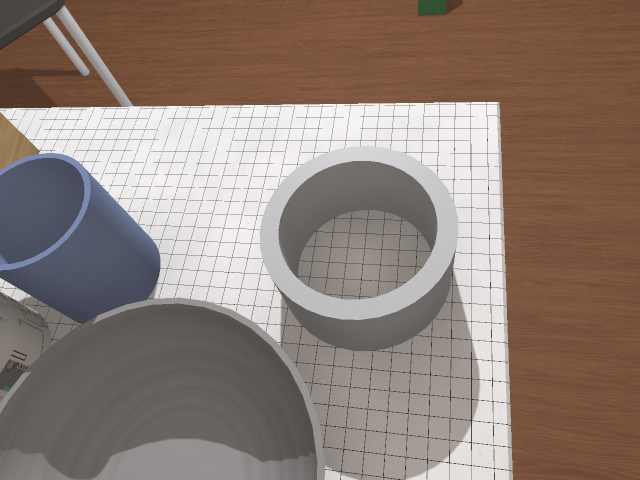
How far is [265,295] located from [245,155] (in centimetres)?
10.3

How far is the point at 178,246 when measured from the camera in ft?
1.024

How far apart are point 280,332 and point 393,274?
0.069 metres

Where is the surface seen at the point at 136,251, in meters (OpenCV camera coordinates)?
(-0.101, 0.006, 0.280)

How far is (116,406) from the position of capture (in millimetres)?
260

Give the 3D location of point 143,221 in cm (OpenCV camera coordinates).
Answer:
(-11.3, -1.2, 32.6)

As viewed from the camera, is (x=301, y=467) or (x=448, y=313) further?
(x=448, y=313)

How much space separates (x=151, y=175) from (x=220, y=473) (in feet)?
0.642

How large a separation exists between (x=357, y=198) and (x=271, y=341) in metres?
0.106

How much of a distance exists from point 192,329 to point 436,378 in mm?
123

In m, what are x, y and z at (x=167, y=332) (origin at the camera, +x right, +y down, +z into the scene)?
(-0.076, 0.046, 0.256)

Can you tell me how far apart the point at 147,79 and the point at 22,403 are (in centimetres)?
162.5

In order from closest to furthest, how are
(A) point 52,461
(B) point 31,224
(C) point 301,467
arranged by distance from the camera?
(C) point 301,467, (A) point 52,461, (B) point 31,224

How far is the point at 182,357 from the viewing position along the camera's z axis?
260 millimetres

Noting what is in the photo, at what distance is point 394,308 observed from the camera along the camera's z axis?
0.221m

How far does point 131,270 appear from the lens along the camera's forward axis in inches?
10.92

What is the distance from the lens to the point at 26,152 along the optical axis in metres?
0.357

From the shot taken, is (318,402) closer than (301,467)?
No

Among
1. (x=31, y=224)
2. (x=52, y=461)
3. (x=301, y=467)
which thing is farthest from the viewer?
(x=31, y=224)

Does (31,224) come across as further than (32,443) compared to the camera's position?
Yes

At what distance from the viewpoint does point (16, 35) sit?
1163 mm

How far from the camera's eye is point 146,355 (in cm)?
26.0

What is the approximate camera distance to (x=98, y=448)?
25.4cm
